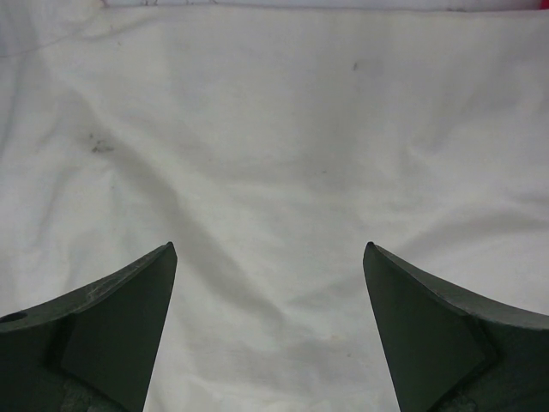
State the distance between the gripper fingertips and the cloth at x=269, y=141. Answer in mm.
123 millimeters
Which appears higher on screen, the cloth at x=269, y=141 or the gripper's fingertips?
the cloth at x=269, y=141
